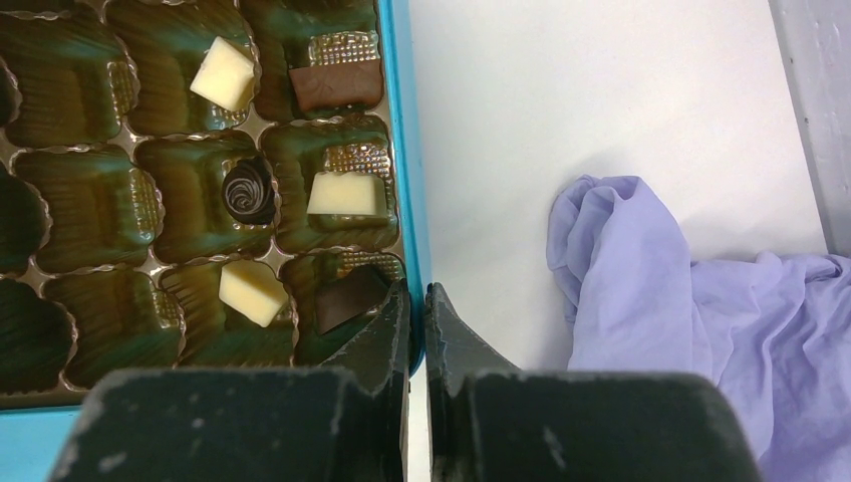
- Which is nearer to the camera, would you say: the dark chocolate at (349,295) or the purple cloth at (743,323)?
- Closer: the dark chocolate
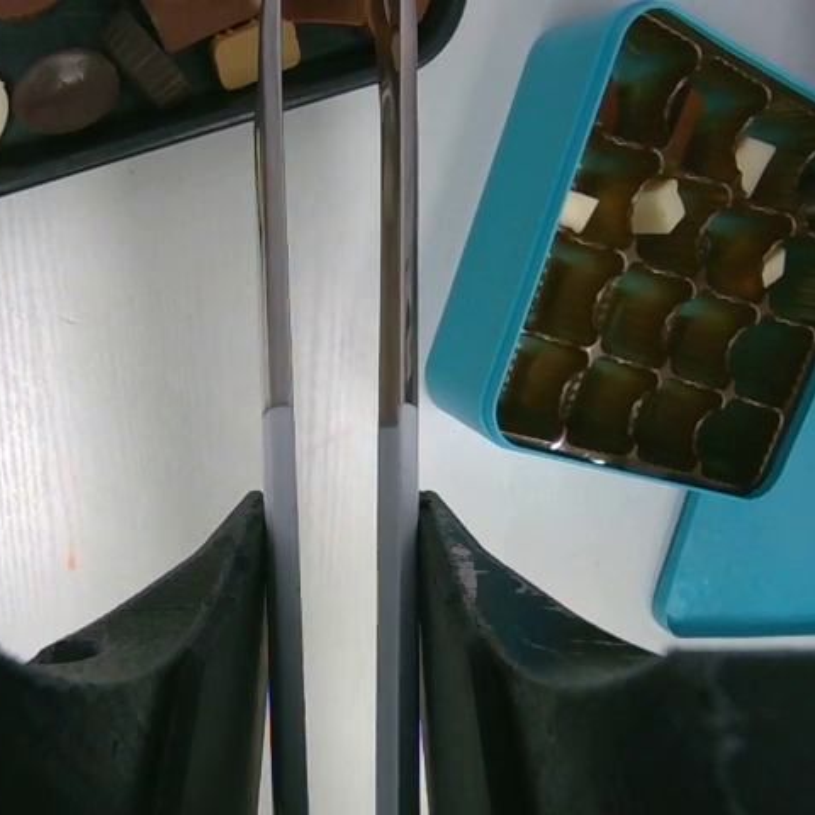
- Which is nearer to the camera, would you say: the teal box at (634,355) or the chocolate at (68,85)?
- Closer: the chocolate
